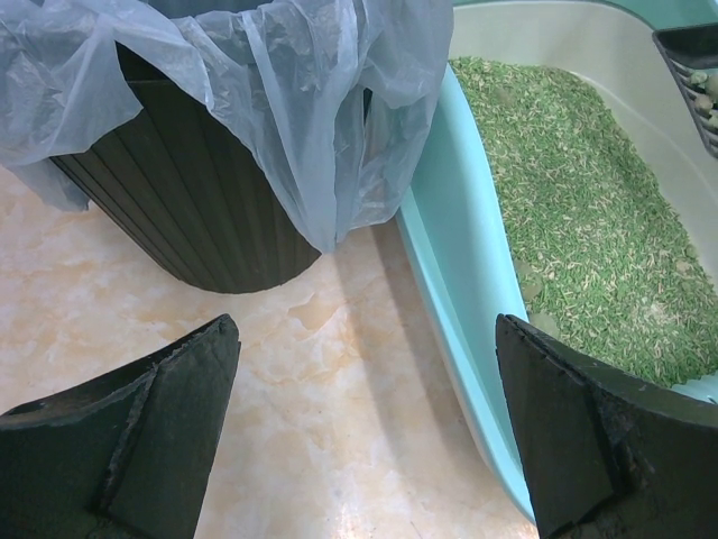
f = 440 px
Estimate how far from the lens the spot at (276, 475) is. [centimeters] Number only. 33.1
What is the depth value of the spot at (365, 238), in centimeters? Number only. 41.8
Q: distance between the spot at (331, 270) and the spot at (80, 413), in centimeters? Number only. 33.3
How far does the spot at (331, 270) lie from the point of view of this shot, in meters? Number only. 0.403
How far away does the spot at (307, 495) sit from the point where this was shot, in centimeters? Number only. 32.8
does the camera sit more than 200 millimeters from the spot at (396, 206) yes
